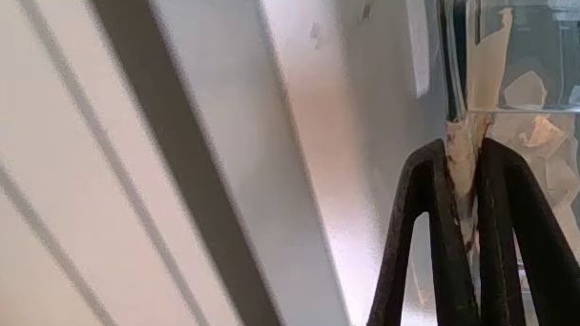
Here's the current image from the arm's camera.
- Does the spot at pixel column 74, row 221 or the spot at pixel column 143, row 104 sit farther from the camera?
- the spot at pixel column 74, row 221
- Between the spot at pixel column 309, row 315 and the spot at pixel column 178, row 322, which is at greater depth?
- the spot at pixel column 178, row 322
- Which sits further from the lens, the spot at pixel column 18, row 66 or the spot at pixel column 289, row 123?
- the spot at pixel column 18, row 66
- How far is the spot at pixel column 178, row 322 away from the spot at pixel column 143, row 104, in cm?
- 13.1 cm
- If I'm looking through this camera, how far away is the spot at pixel column 111, row 49, in cm?
- 21.3 cm
- Based on this photo, what's the distance between the spot at pixel column 289, row 123 and the spot at pixel column 18, row 66, in cm?
- 9.4 cm
- Now find how far the spot at pixel column 74, row 221 is from the spot at pixel column 309, row 315. (in cm)
- 10.6 cm
